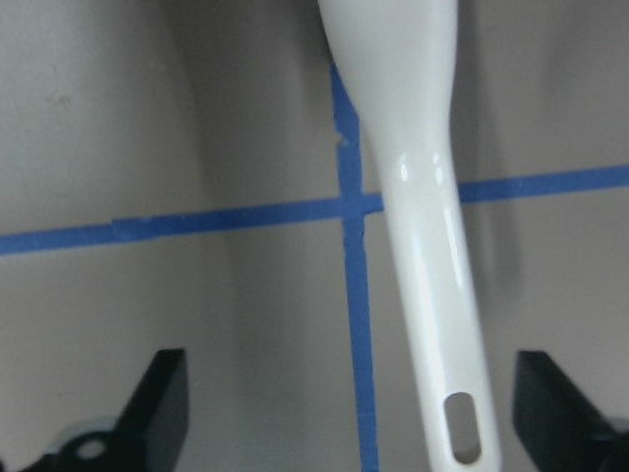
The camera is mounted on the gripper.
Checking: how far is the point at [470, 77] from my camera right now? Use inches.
The depth is 8.8 in.
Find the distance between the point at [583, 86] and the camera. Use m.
0.227 m or so.
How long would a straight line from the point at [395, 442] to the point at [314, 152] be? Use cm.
approx 17.3 cm
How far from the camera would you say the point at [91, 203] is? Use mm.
Roughly 242 mm from the viewpoint.
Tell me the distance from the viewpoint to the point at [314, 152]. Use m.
0.236 m or so.
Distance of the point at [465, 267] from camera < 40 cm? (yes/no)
yes
